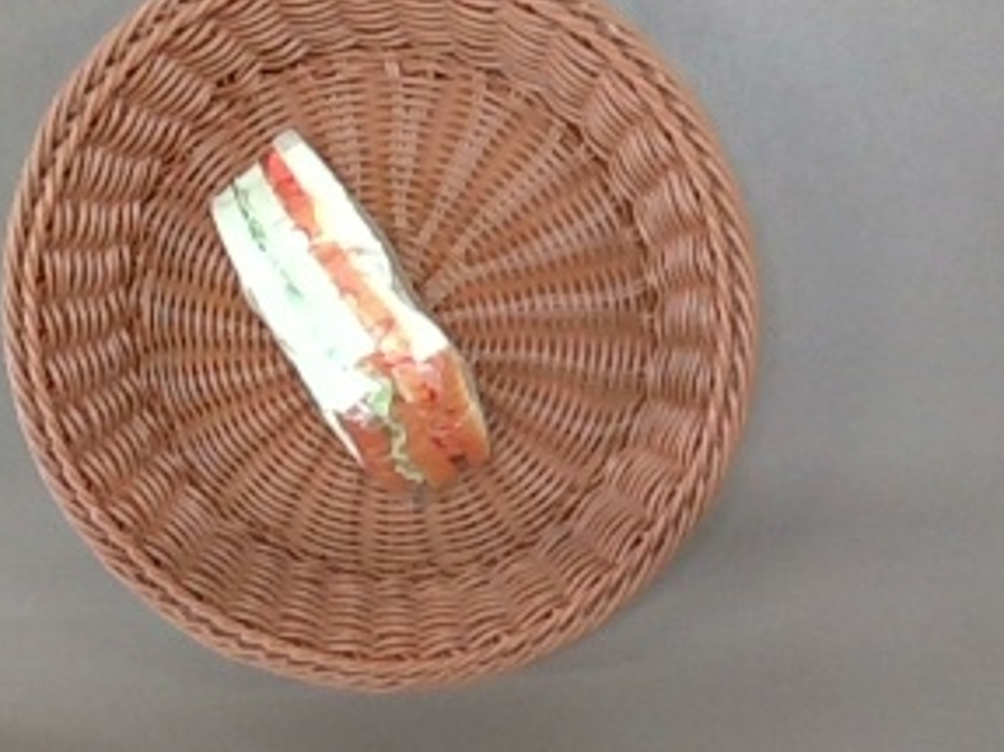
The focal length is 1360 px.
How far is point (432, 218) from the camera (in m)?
0.559
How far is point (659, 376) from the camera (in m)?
0.562
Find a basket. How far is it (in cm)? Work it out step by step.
Position in the image: (540, 176)
Edges: (5, 307), (753, 307)
Size in the image = 753 − 5 = 748 px
Real size ≈ 29.1 cm
Distance from the camera = focal length × real size ÷ size in the image = 1360 × 29.1 ÷ 748 = 52.9 cm
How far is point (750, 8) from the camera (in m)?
0.546
